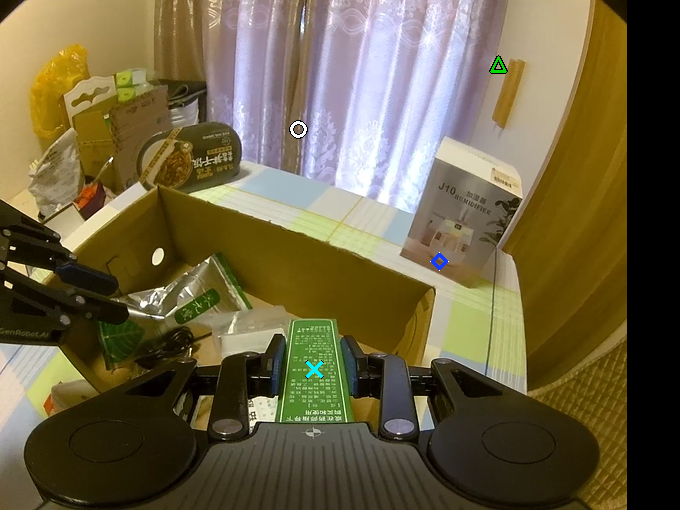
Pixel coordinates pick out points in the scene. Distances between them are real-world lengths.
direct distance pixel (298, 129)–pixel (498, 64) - 0.964 meters.
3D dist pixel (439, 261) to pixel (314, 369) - 0.377 meters.
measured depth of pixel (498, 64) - 0.712 meters.
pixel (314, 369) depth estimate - 0.111 meters.
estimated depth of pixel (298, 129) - 1.305 meters.
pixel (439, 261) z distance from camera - 0.428 meters.
